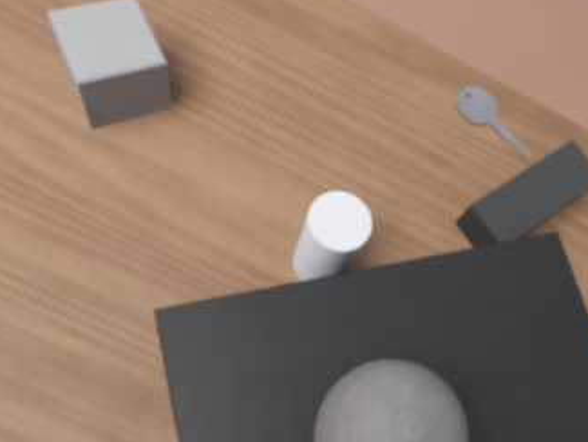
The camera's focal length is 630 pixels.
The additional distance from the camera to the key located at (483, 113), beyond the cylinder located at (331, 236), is ten centimetres.
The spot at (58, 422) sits twenty-nine centimetres from the camera.
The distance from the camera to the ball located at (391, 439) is twenty centimetres.
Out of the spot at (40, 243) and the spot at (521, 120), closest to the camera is the spot at (40, 243).
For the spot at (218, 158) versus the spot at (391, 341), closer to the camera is the spot at (391, 341).
